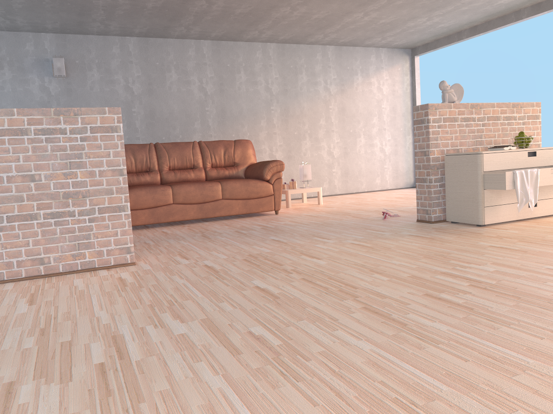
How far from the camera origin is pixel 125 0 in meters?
5.18

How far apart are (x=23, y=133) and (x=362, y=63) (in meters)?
6.31

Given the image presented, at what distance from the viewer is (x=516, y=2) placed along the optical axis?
242 inches

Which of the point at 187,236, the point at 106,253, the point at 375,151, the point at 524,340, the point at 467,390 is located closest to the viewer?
the point at 467,390

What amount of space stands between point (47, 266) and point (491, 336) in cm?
258

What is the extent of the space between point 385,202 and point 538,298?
437 centimetres

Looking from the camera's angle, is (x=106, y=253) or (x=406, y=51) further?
(x=406, y=51)

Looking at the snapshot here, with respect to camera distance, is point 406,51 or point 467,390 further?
point 406,51

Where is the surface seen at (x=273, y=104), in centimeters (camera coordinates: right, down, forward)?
(-5, -161, 751)

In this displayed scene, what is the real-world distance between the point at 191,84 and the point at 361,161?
10.3 ft

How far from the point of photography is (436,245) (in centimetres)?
328

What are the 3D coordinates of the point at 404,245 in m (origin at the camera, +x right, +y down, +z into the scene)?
(0.89, 0.27, 3.33)

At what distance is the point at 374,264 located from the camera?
281 centimetres

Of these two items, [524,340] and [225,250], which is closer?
[524,340]

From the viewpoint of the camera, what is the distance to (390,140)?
8.45m

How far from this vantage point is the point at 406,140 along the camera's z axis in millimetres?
8592

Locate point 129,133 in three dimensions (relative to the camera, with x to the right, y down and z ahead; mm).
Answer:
(-2048, -1018, 6665)

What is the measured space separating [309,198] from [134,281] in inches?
207

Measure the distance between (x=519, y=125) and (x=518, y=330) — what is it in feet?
11.6

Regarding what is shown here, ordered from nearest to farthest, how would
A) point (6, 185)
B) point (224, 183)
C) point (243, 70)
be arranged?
point (6, 185) → point (224, 183) → point (243, 70)

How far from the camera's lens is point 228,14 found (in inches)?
231

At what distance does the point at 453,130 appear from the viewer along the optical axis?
4293 mm

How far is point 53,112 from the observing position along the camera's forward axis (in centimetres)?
298
